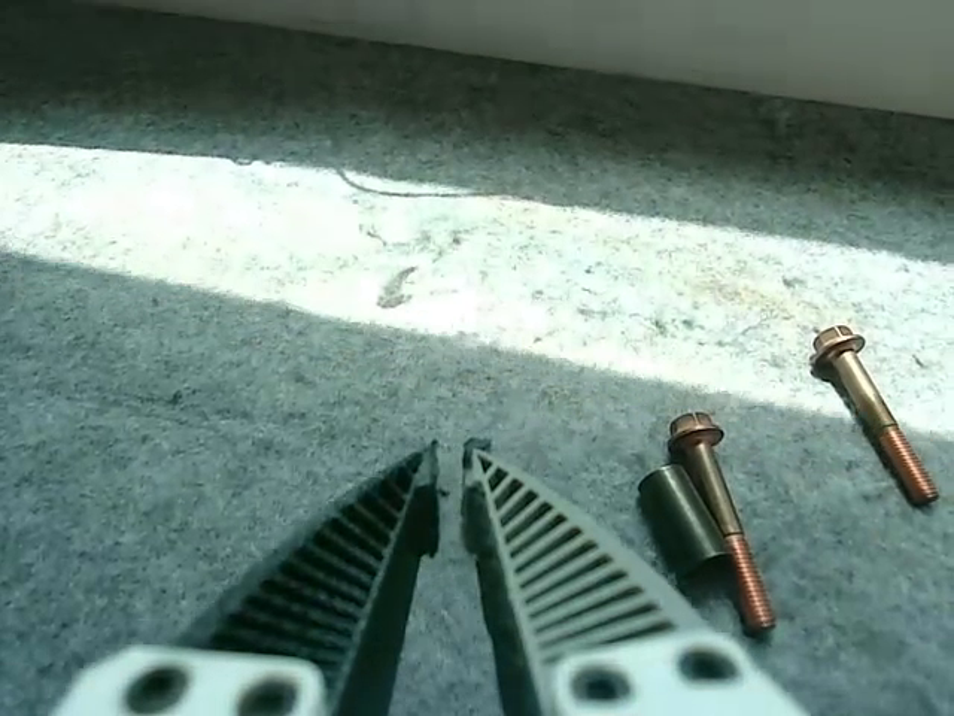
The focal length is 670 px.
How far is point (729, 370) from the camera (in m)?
0.281
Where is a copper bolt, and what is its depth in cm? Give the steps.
Position in the image: (836, 358)
Endpoints: (826, 330), (909, 500)
Apparent size = sqrt((909 - 826)**2 + (500 - 330)**2) = 189 px
Physical size ~ 7.2 cm
Depth = focal length * physical size / apparent size = 670 * 7.2 / 189 = 25.5 cm
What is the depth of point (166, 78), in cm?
39.1
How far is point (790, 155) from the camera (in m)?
0.384
